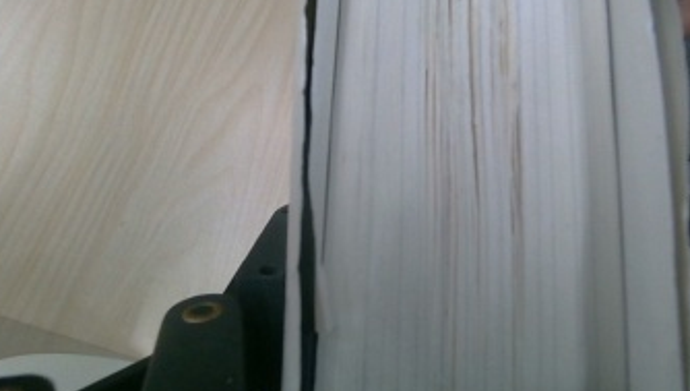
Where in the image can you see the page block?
(474, 205)

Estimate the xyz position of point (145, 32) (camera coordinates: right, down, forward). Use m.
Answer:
(-0.124, -0.102, 0.290)

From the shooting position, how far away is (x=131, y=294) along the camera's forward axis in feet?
0.818

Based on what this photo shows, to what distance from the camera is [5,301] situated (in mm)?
247

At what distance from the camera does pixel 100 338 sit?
24.3 centimetres

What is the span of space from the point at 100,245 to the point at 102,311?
0.036 m

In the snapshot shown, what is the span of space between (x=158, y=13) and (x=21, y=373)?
0.219m

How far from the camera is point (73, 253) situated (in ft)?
0.834

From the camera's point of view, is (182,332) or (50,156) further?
(50,156)

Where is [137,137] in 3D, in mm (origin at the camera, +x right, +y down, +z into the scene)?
(-121, -34, 272)

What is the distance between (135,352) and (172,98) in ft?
0.482

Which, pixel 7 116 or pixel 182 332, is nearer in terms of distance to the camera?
pixel 182 332

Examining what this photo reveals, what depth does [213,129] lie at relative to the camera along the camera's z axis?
10.84 inches

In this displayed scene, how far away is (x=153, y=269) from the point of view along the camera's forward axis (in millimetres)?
253

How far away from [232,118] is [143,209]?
0.240 feet

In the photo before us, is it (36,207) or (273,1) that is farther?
(273,1)

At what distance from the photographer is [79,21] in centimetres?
29.0

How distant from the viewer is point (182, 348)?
6.6cm
